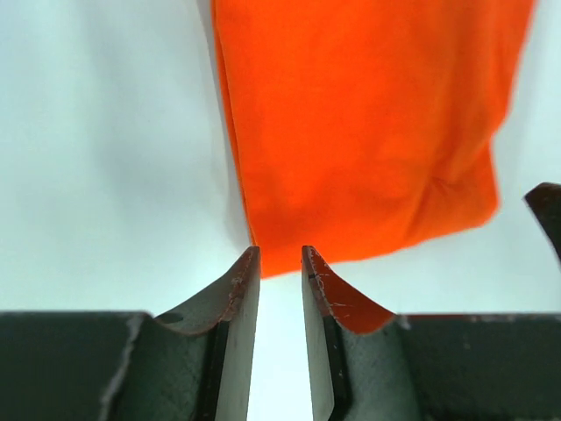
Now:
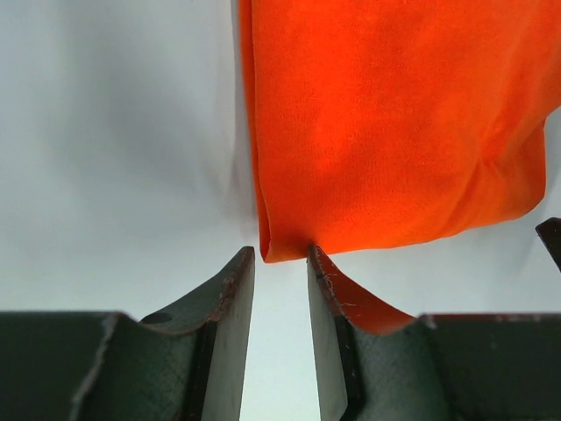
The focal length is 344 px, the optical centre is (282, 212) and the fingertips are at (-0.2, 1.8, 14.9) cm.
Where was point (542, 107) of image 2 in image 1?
[477, 135]
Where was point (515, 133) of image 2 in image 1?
[459, 158]
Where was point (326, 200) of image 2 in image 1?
[302, 227]
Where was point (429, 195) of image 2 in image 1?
[384, 214]
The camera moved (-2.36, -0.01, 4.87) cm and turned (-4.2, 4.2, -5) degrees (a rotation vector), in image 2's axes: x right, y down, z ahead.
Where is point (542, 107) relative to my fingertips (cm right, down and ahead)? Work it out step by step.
Match in image 1: (477, 135)
Lens distortion: small
With the camera's turn undone = (477, 135) rotated by (4.2, -4.2, 5) degrees = (455, 128)
Parallax in x = 455 - 542 = -87 px
Pixels from centre = 455 - 282 = 173 px
Depth = (focal length · move right - pixels from centre · move ahead) / parallax = (344 · (-2.36) - 173 · 4.87) / (-87) = (-811.84 - 842.51) / (-87) = -1654.35 / (-87) = 19.0 cm
Right of the camera ≈ 14.6 cm
Down from the camera ≈ -5.9 cm
Offset = (right, down, depth) - fingertips = (14.6, -5.9, 19.0) - (-0.2, 1.8, 14.9) = (14.8, -7.7, 4.1) cm
If I closed now, would that point be between the fingertips? no
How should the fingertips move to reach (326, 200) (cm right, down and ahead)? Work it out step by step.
Match in image 1: (302, 227)
Lens distortion: small
With the camera's turn undone = (302, 227) rotated by (4.2, -4.2, 5) degrees = (276, 202)
Parallax in x = 276 - 326 = -50 px
Pixels from centre = 276 - 282 = -6 px
Depth = (focal length · move right - pixels from centre · move ahead) / parallax = (344 · (-2.36) - (-6) · 4.87) / (-50) = (-811.84 - (-29.22)) / (-50) = -782.62 / (-50) = 15.7 cm
Right of the camera = (x - centre x) · depth / focal length = (326 - 282) · 15.7 / 344 = 2.0 cm
Down from the camera = (y - centre y) · depth / focal length = (200 - 212) · 15.7 / 344 = -0.5 cm
Offset = (right, down, depth) - fingertips = (2.0, -0.5, 15.7) - (-0.2, 1.8, 14.9) = (2.2, -2.3, 0.8) cm
If I closed now, would that point be between the fingertips? no
